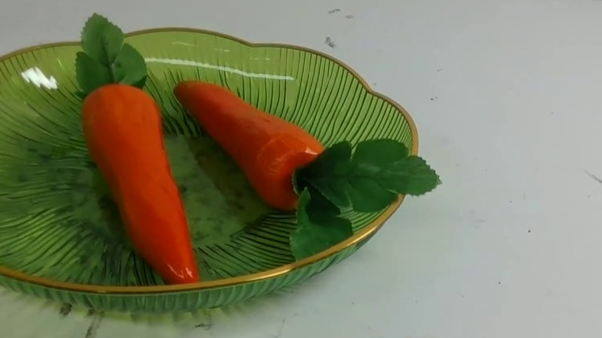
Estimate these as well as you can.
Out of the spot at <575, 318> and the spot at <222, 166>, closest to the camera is the spot at <575, 318>.
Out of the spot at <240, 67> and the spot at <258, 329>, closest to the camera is the spot at <258, 329>.
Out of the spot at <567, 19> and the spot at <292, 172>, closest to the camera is the spot at <292, 172>.
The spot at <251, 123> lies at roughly 396 mm from the camera.
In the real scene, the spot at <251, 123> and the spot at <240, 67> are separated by 87 mm, point to point.
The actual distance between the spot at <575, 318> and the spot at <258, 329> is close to 148 mm.
